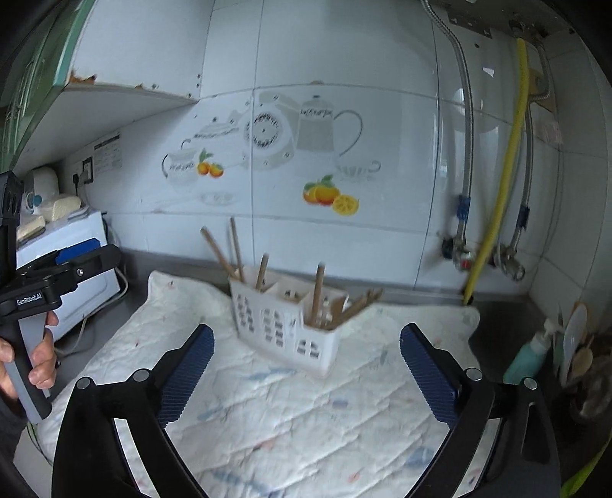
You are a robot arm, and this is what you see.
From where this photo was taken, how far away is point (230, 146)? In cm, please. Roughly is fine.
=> 39
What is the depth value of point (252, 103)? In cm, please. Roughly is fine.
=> 35
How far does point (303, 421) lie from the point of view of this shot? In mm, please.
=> 285
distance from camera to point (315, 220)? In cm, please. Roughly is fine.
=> 42
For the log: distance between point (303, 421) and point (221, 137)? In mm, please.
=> 506
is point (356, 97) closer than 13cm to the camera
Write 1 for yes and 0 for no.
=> 0
